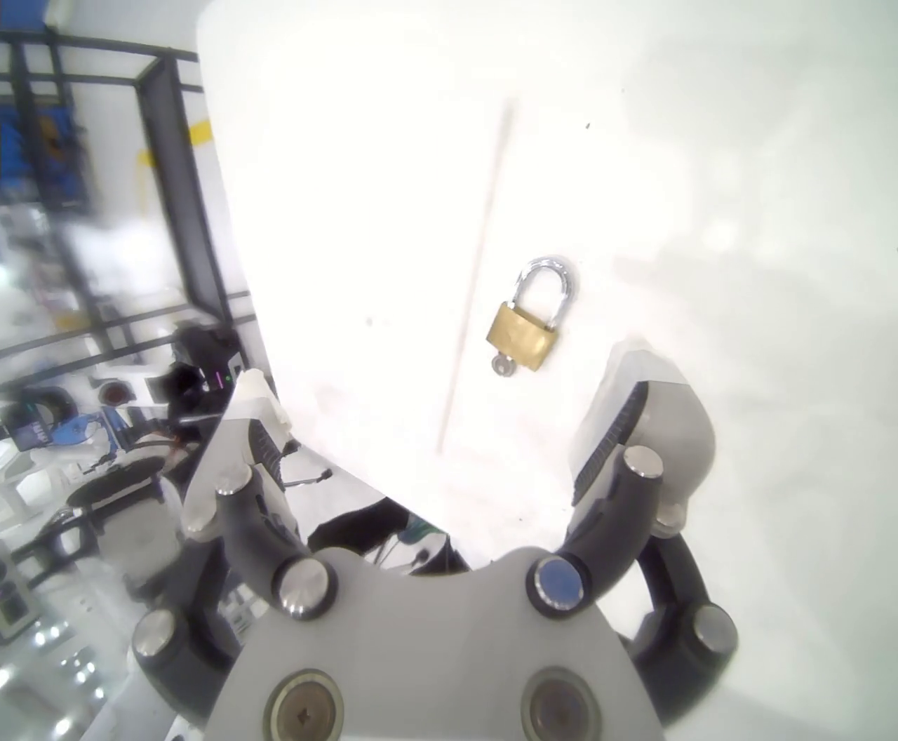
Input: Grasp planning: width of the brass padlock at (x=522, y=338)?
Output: 0.042 meters
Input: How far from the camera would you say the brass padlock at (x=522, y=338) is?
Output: 0.240 meters
